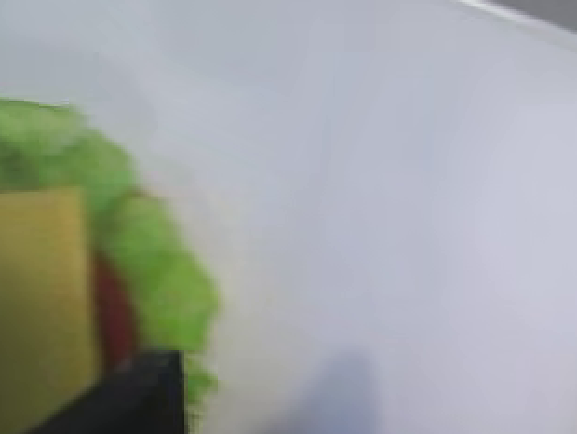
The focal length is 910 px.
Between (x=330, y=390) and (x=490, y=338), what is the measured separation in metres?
0.043

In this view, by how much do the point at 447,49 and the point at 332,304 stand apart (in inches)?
2.85

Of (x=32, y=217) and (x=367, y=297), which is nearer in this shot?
(x=32, y=217)

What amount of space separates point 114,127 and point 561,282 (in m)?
0.123

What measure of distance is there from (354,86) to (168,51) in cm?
5.0

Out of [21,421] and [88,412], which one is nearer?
[88,412]

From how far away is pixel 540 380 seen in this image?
0.732 ft

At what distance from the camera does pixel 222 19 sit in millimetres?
244

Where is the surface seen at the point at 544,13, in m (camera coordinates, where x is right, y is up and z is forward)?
(0.065, 0.052, 0.227)

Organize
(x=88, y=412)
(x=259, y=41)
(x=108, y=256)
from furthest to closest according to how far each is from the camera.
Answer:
(x=259, y=41) → (x=108, y=256) → (x=88, y=412)

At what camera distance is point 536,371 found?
8.79 inches

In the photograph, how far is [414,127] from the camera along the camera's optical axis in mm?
233

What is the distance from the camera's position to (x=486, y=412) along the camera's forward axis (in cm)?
22.5

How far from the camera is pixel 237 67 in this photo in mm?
242

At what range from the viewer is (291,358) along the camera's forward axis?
9.23 inches

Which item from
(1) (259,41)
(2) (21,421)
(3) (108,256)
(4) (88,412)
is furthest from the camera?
(1) (259,41)

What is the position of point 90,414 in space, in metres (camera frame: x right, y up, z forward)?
(-0.021, -0.021, 0.100)

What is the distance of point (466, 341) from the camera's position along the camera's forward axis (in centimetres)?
22.7

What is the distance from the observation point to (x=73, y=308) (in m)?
0.199

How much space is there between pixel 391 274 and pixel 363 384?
29mm

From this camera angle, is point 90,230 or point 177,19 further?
point 177,19

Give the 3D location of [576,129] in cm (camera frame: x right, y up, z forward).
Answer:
(7.3, 2.2, 22.6)

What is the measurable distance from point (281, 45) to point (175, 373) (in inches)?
5.58
